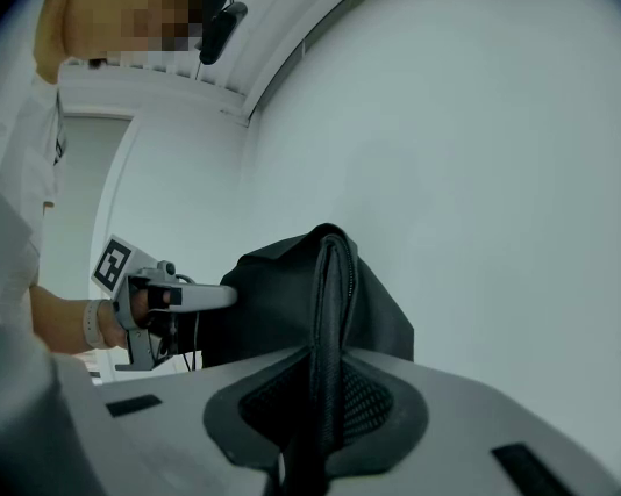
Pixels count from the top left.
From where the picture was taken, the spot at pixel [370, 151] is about 17 inches away.
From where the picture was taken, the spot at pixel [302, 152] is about 28 inches away.
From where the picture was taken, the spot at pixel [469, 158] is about 9 inches away.
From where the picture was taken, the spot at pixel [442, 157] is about 11 inches away.
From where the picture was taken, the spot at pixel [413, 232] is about 13 inches away.
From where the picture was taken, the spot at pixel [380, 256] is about 15 inches away.
